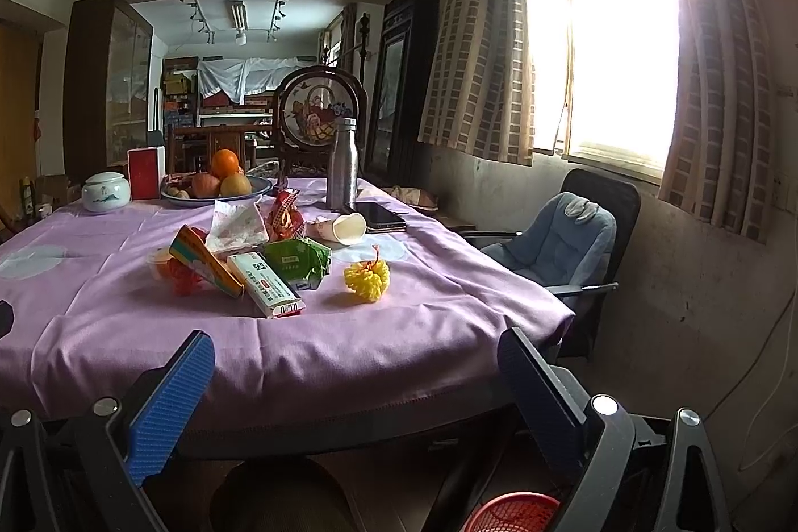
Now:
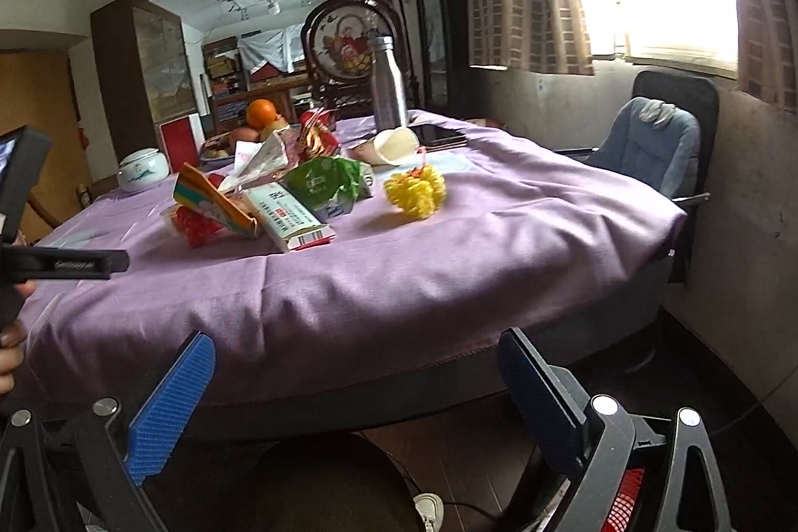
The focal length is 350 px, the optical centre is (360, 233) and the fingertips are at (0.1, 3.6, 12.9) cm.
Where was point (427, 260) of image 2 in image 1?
[378, 338]
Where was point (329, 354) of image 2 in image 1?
[309, 398]
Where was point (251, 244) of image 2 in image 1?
[234, 302]
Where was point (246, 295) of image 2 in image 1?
[249, 350]
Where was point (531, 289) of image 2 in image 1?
[447, 363]
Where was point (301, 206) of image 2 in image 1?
[279, 279]
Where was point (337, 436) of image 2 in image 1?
[295, 458]
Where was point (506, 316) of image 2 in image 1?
[429, 380]
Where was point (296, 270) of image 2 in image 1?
[286, 336]
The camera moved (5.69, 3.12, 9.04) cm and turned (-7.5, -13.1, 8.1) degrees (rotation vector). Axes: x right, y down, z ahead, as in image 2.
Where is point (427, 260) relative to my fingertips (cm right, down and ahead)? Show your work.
In image 1: (378, 338)
Lens distortion: small
With the camera's turn undone = (378, 338) rotated by (7.5, 13.1, -8.1) degrees = (471, 284)
Shift in x = 471 − 427 = 44 px
Pixels from centre = 471 − 360 = 111 px
Depth = (focal length × move right − pixels from centre × move ahead) / shift = (350 × 5.69 − 111 × 9.04) / 44 = (1991.5 − 1003.44) / 44 = 988.06 / 44 = 22.5 cm
Right of the camera = (x − centre x) × depth / focal length = (427 − 360) × 22.5 / 350 = 4.3 cm
Down from the camera = (y − centre y) × depth / focal length = (260 − 233) × 22.5 / 350 = 1.7 cm
Offset = (right, down, depth) − fingertips = (4.3, 1.7, 22.5) − (0.1, 3.6, 12.9) = (4.2, -1.9, 9.6) cm
Is that point where the fingertips would close? no
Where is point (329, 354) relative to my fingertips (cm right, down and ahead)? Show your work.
In image 1: (309, 398)
Lens distortion: small
With the camera's turn undone = (309, 398) rotated by (7.5, 13.1, -8.1) degrees = (409, 345)
Shift in x = 409 − 329 = 80 px
Pixels from centre = 409 − 360 = 49 px
Depth = (focal length × move right − pixels from centre × move ahead) / shift = (350 × 5.69 − 49 × 9.04) / 80 = (1991.5 − 442.96) / 80 = 1548.54 / 80 = 19.4 cm
Right of the camera ≈ -1.8 cm
Down from the camera ≈ 7.0 cm
Offset = (right, down, depth) − fingertips = (-1.8, 7.0, 19.4) − (0.1, 3.6, 12.9) = (-1.9, 3.4, 6.5) cm
Is that point where the fingertips would close? no
